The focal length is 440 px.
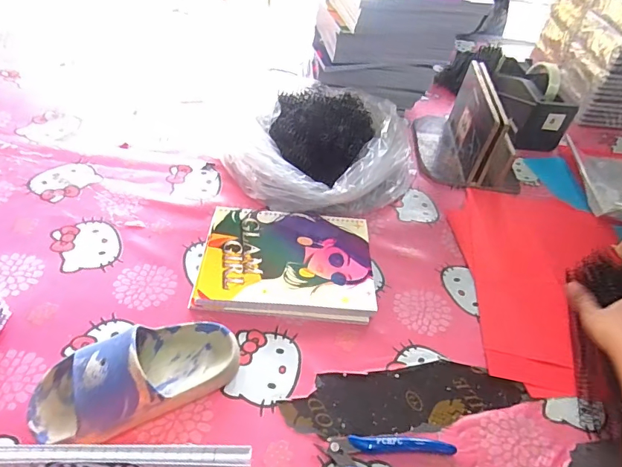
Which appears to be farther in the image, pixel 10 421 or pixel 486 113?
pixel 486 113

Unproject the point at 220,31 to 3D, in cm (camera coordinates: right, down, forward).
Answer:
(-24.1, -53.7, 115.8)

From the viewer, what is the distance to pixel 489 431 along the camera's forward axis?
0.42 metres

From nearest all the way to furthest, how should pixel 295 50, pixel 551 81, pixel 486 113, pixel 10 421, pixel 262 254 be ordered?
pixel 10 421, pixel 262 254, pixel 486 113, pixel 551 81, pixel 295 50

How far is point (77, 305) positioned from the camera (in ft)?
1.52

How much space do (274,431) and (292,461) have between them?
3.0cm

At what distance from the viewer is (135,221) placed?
0.56 m

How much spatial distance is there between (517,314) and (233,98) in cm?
60.1

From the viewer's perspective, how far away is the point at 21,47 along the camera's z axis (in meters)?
0.85

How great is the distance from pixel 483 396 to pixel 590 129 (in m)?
0.71

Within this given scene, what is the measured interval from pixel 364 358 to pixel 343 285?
0.09 metres

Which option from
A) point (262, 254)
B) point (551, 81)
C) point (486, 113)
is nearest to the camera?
point (262, 254)

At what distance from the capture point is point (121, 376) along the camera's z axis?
364 millimetres

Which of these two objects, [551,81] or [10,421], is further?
[551,81]

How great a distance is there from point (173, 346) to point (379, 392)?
20.9 cm

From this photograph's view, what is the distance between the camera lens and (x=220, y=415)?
0.40m

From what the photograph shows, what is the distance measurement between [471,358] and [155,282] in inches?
14.23

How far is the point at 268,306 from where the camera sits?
486 mm

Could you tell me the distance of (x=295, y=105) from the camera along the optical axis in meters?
0.63

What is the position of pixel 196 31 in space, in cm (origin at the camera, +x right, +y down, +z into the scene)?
(-29.2, -51.7, 111.3)

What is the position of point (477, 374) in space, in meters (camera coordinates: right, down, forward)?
(0.175, 0.149, 0.459)

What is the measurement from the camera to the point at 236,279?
19.25 inches

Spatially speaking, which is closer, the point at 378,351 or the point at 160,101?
the point at 378,351
